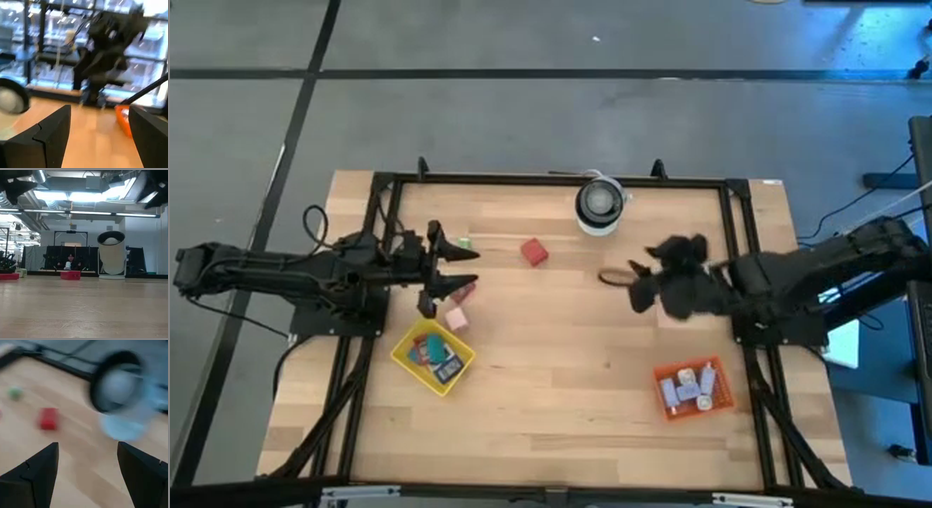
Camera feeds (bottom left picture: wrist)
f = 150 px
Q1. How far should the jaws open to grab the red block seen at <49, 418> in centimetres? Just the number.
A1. 5.2

